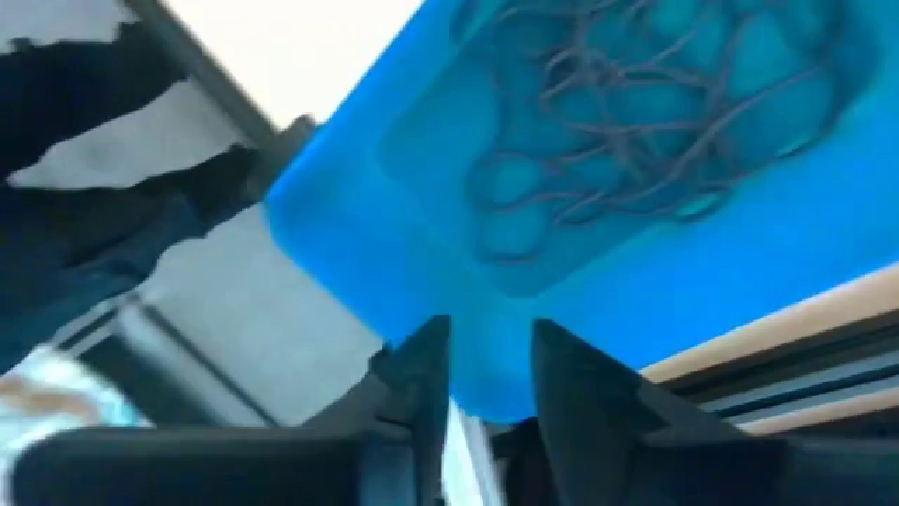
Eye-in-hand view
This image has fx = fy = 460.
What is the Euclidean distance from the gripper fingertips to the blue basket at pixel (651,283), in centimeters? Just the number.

9.2

